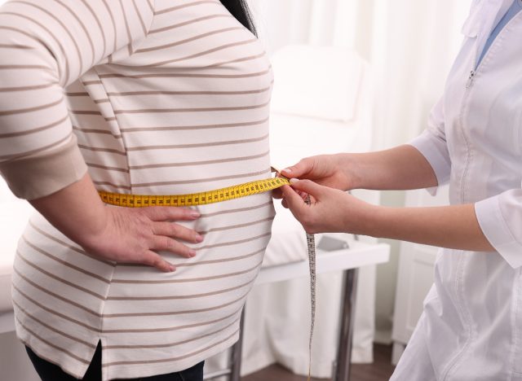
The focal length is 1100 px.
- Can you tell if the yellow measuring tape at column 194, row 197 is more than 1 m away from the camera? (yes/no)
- yes
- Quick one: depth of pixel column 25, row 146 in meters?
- ~1.48 m
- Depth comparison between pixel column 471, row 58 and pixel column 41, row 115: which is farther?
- pixel column 471, row 58
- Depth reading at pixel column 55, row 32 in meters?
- ~1.47 m
